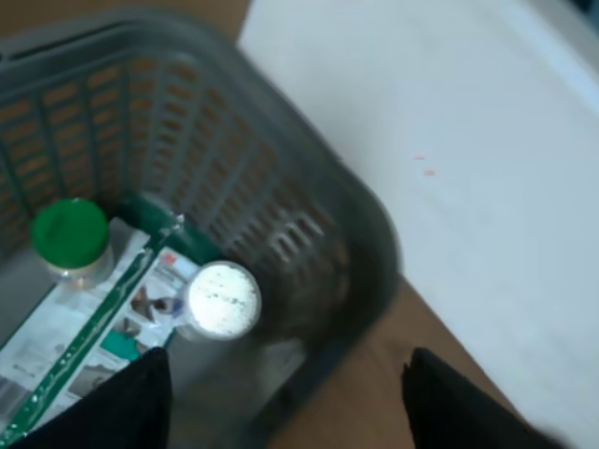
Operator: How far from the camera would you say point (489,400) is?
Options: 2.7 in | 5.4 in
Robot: 2.7 in
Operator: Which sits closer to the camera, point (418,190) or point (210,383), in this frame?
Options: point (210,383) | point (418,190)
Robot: point (210,383)
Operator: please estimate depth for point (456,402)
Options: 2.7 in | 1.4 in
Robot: 2.7 in
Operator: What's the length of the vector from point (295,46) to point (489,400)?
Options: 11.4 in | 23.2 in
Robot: 23.2 in
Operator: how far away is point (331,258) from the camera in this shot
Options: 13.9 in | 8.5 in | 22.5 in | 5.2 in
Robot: 13.9 in
